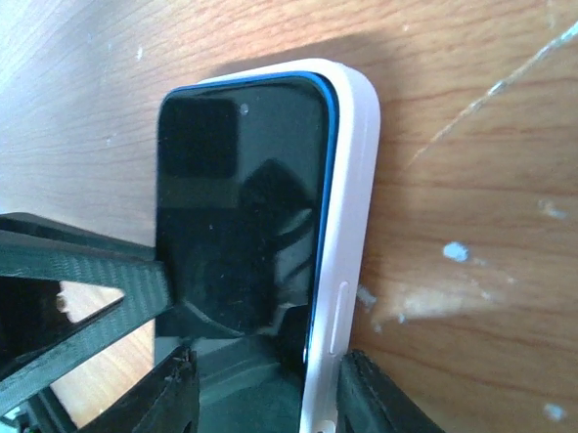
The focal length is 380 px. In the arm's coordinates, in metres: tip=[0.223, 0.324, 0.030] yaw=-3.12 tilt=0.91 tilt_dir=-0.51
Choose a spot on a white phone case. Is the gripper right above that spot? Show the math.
White phone case: pixel (357, 98)
Where the gripper would land: (274, 361)
Offset right in the image ≈ 0.021 m
Offset up in the image ≈ 0.062 m
Image right, in the arm's axes = (cos(yaw), sin(yaw)) = (cos(-3.12), sin(-3.12)) = (-1.000, -0.022)
Image up, in the arm's axes = (-sin(yaw), cos(yaw)) = (0.022, -1.000)
Move = offset right * image right + offset up * image up = 0.021 * (-1.000, -0.022) + 0.062 * (0.022, -1.000) = (-0.020, -0.062) m
New position = tip + move = (0.223, 0.324) + (-0.020, -0.062) = (0.203, 0.262) m
Distance to move = sqrt((-0.020)^2 + (-0.062)^2) = 0.065 m
Lined up (within 0.02 m)? 0.065 >= 0.02, so no
